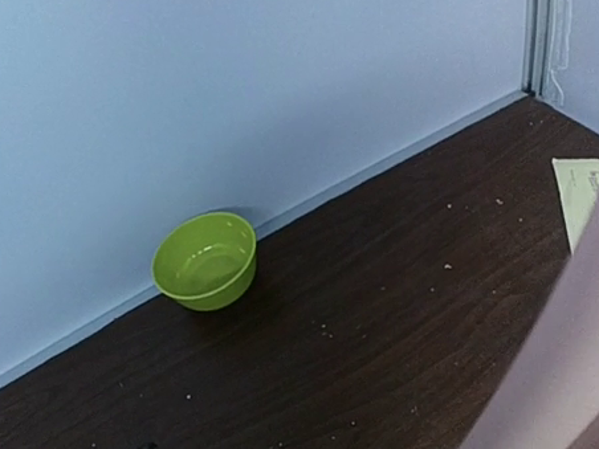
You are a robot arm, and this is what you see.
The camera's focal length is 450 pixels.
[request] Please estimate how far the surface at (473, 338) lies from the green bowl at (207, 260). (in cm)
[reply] Approximately 28.8 cm.
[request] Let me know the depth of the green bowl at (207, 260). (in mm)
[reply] Approximately 483 mm.
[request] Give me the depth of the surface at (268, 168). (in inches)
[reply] Approximately 19.8 in.
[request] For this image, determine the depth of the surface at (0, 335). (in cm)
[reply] Approximately 43.6 cm.
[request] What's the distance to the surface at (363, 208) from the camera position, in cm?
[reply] Approximately 50.8 cm.
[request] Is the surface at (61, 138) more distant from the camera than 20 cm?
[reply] Yes.
